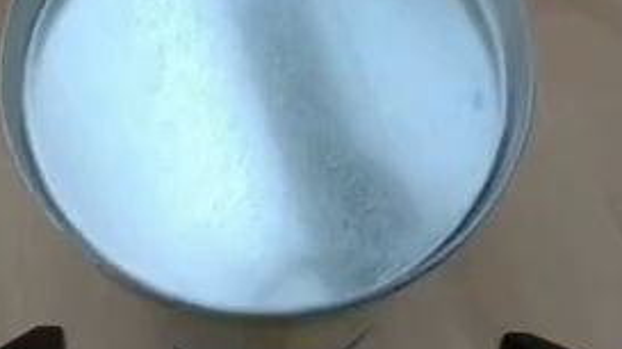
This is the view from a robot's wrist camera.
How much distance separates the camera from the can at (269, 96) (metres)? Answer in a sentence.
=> The z-distance from the camera to the can at (269, 96) is 0.097 metres.
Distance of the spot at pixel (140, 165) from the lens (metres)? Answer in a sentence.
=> The spot at pixel (140, 165) has a depth from the camera of 0.093 metres.
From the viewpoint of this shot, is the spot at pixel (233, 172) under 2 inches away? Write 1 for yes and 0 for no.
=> 0
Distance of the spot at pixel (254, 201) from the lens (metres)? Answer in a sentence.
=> Seen from the camera, the spot at pixel (254, 201) lies at a depth of 0.093 metres.
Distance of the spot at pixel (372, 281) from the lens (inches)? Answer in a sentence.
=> From the viewpoint of this photo, the spot at pixel (372, 281) is 3.7 inches away.
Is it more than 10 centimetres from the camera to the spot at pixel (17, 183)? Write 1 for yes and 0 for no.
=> 1
